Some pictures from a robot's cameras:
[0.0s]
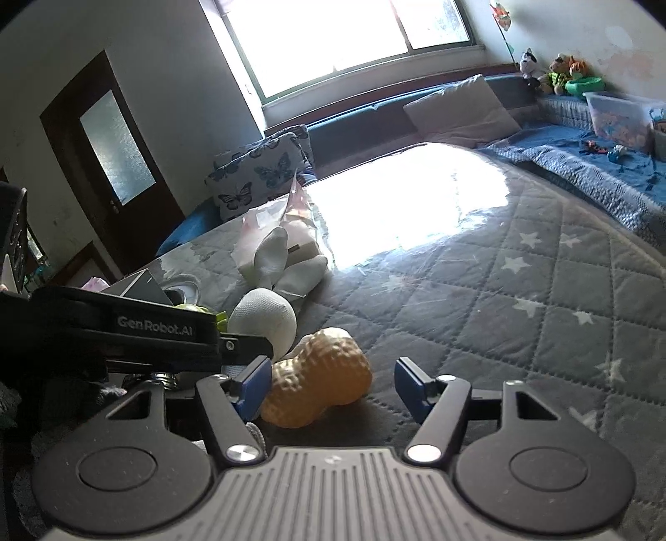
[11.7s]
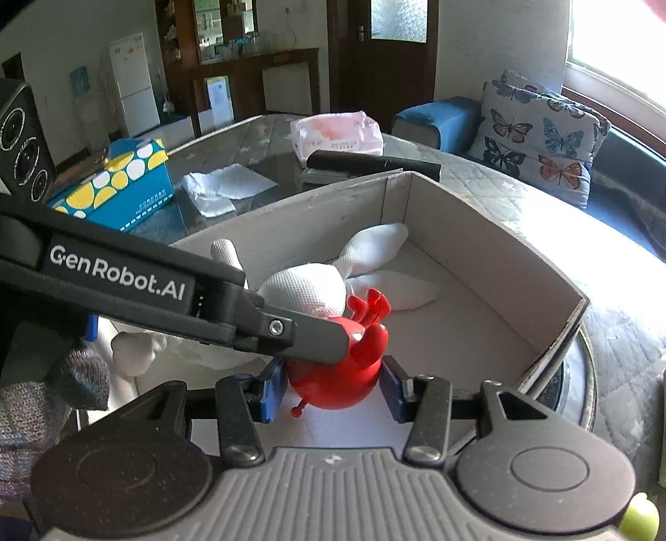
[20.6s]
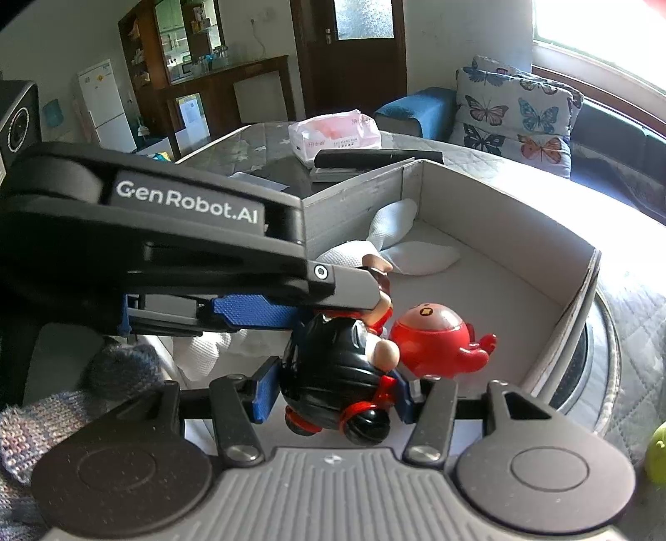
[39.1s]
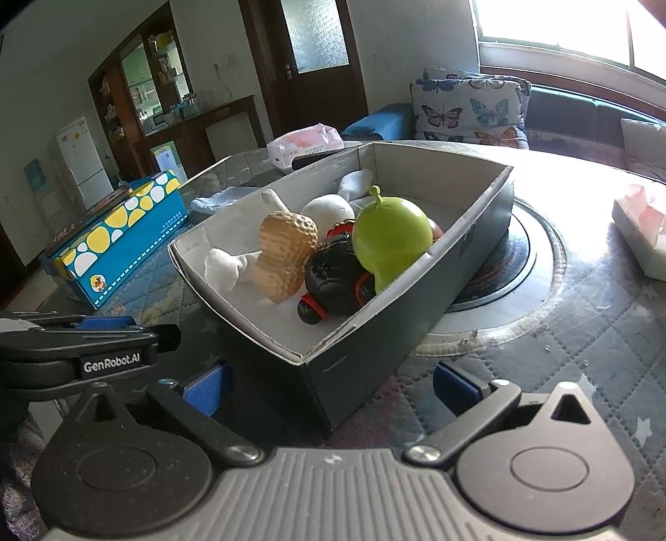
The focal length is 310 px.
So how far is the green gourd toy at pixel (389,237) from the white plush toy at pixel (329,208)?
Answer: Approximately 12.3 cm.
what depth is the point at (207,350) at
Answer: Maybe 23.5 cm.
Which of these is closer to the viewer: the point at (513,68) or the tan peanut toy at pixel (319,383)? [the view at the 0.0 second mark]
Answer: The tan peanut toy at pixel (319,383) is closest.
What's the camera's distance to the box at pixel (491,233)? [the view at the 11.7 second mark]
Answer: I'd say 20.5 cm.
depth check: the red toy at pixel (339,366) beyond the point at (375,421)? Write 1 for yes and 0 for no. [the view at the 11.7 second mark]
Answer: 0
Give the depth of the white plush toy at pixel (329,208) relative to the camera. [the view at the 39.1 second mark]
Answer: It's roughly 27.5 cm from the lens.
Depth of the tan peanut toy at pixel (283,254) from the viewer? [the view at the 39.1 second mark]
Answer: Around 22.3 cm.
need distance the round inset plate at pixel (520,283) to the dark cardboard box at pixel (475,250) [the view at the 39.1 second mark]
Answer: It's about 6.1 cm.
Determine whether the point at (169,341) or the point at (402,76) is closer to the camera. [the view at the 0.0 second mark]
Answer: The point at (169,341) is nearer.
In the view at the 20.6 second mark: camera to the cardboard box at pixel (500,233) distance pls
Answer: About 23.4 cm.
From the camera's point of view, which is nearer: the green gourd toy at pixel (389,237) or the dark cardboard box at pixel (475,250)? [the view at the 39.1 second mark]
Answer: The green gourd toy is closer.
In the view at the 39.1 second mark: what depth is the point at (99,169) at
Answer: The depth is 287.3 cm.
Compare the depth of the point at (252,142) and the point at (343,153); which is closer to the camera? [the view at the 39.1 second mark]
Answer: It looks like the point at (343,153) is nearer.
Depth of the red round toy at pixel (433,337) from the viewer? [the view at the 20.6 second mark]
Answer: About 16.8 cm from the camera.
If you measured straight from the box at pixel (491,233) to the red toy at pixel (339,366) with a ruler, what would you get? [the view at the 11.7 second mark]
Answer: Somewhere around 16.0 cm.
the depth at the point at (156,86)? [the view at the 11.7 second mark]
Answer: About 294.5 cm from the camera.
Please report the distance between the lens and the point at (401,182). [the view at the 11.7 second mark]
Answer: Roughly 25.1 cm from the viewpoint.
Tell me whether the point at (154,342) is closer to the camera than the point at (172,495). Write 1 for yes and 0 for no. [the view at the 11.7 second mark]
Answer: 0
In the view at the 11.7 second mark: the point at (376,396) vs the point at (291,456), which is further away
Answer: Looks like the point at (376,396).
